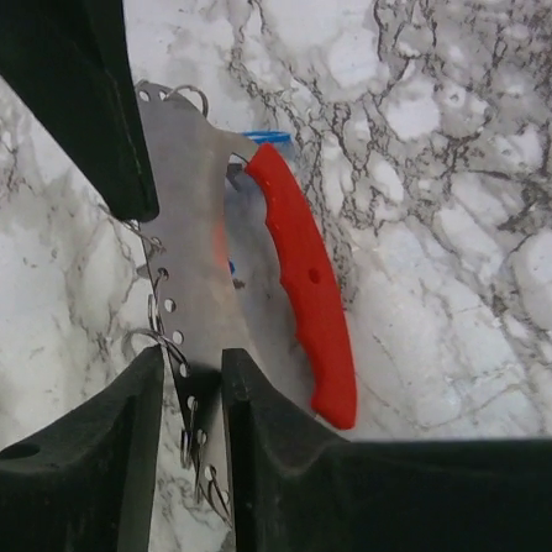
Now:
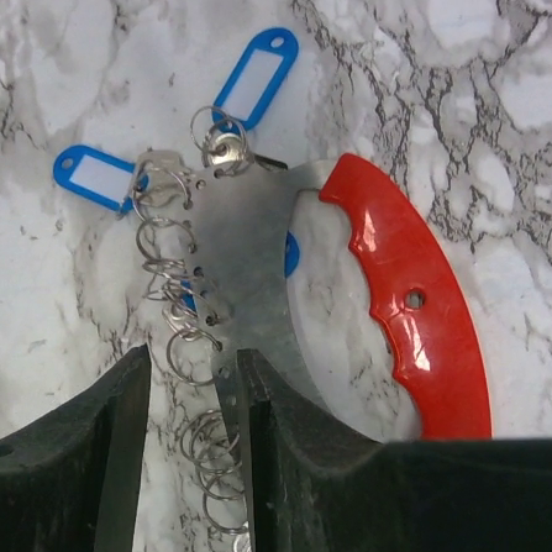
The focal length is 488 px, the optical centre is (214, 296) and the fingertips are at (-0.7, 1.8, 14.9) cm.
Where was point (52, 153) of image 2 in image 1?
[48, 198]
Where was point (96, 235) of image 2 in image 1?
[84, 257]
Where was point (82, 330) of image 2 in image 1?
[73, 335]
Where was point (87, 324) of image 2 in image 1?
[77, 329]
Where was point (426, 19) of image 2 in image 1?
[328, 68]
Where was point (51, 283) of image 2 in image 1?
[48, 300]
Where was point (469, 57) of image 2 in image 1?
[361, 92]
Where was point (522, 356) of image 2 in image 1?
[421, 311]
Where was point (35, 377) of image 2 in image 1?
[35, 378]
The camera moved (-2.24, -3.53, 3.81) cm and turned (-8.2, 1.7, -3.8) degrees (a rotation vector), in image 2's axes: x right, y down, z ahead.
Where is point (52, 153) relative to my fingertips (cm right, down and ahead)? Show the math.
In image 1: (48, 198)
Lens distortion: small
With the camera's turn undone = (48, 198) rotated by (8.2, -1.7, 3.8) degrees = (34, 109)
Shift in y = 109 - 153 = -44 px
Pixels from centre = 109 - 296 = -187 px
Depth = (focal length · move down - pixels from centre · move ahead) / shift = (488 · (-3.53) - (-187) · 3.81) / (-44) = (-1722.64 - (-712.47)) / (-44) = -1010.17 / (-44) = 23.0 cm
Right of the camera = (x - centre x) · depth / focal length = (52 - 214) · 23.0 / 488 = -7.6 cm
Down from the camera = (y - centre y) · depth / focal length = (153 - 296) · 23.0 / 488 = -6.7 cm
From the fingertips = (right, down, depth) - fingertips = (-7.6, -6.7, 23.0) - (-0.7, 1.8, 14.9) = (-6.9, -8.5, 8.1) cm
Would closing now pinch that exact spot? no
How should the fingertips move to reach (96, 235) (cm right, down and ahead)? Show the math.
In image 1: (84, 257)
Lens distortion: small
With the camera's turn undone = (84, 257) rotated by (8.2, -1.7, 3.8) degrees = (70, 175)
Shift in y = 175 - 235 = -60 px
Pixels from centre = 175 - 296 = -121 px
Depth = (focal length · move down - pixels from centre · move ahead) / shift = (488 · (-3.53) - (-121) · 3.81) / (-60) = (-1722.64 - (-461.01)) / (-60) = -1261.63 / (-60) = 21.0 cm
Right of the camera = (x - centre x) · depth / focal length = (96 - 214) · 21.0 / 488 = -5.1 cm
Down from the camera = (y - centre y) · depth / focal length = (235 - 296) · 21.0 / 488 = -2.6 cm
From the fingertips = (right, down, depth) - fingertips = (-5.1, -2.6, 21.0) - (-0.7, 1.8, 14.9) = (-4.4, -4.4, 6.1) cm
Would closing now pinch that exact spot? no
